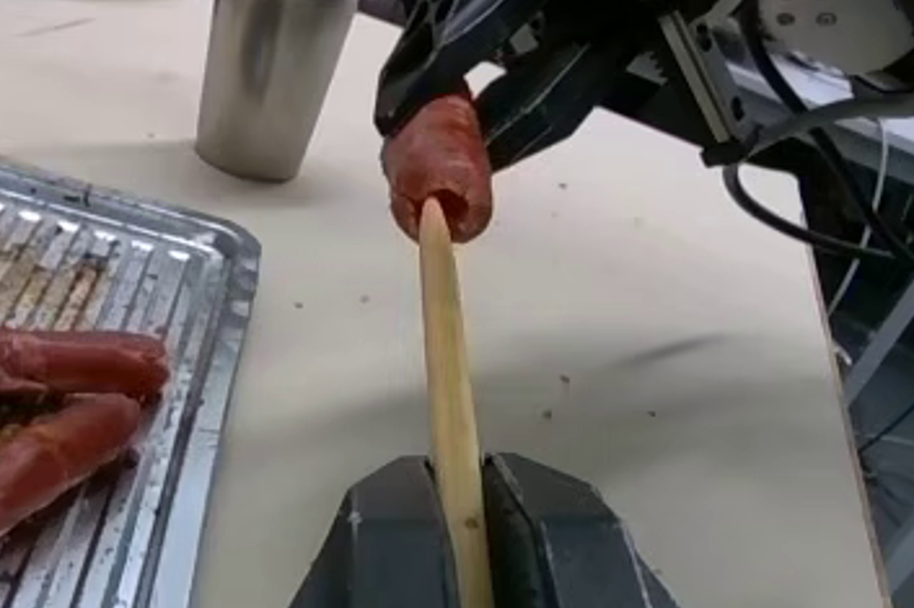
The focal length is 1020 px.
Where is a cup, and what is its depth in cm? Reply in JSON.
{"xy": [286, 3], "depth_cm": 39.8}
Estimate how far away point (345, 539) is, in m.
0.076
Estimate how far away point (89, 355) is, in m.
0.259
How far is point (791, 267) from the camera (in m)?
0.549
